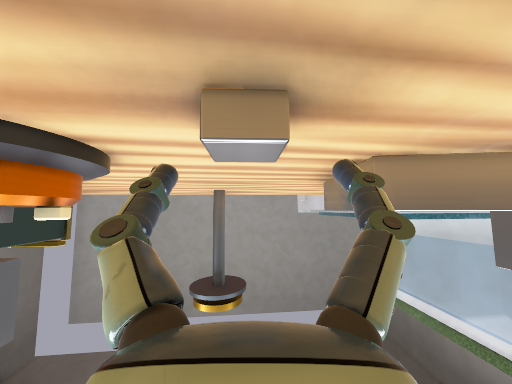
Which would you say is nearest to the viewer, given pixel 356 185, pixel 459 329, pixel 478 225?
pixel 356 185

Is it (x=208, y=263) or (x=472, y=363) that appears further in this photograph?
(x=208, y=263)

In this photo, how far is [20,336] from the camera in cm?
436.9

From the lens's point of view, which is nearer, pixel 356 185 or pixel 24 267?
pixel 356 185

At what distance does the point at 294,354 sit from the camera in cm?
2.8

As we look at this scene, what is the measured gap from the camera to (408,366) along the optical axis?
4.376 m

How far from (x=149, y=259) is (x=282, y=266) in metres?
7.325

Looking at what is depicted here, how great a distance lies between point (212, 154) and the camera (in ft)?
0.303

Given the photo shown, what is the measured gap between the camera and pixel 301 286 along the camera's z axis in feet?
22.488

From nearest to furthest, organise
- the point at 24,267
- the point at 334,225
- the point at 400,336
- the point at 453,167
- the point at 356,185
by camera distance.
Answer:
the point at 356,185, the point at 453,167, the point at 24,267, the point at 400,336, the point at 334,225

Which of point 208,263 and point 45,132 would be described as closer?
point 45,132

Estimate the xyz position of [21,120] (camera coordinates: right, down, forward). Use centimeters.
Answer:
(-12.4, -3.8, 10.5)

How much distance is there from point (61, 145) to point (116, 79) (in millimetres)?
91

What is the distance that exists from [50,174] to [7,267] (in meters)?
0.494

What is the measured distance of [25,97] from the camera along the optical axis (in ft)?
0.275

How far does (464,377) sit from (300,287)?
3.952 meters

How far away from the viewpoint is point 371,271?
45mm

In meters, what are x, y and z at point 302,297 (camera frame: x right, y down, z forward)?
(1.595, 3.618, 6.825)

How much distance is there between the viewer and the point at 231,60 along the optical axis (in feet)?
0.209

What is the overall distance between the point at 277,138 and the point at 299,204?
208.1 cm

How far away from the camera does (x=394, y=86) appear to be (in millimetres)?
78

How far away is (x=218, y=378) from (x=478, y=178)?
24.1 cm

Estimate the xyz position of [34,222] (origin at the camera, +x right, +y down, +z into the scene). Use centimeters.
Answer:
(-39.8, 5.5, 35.8)
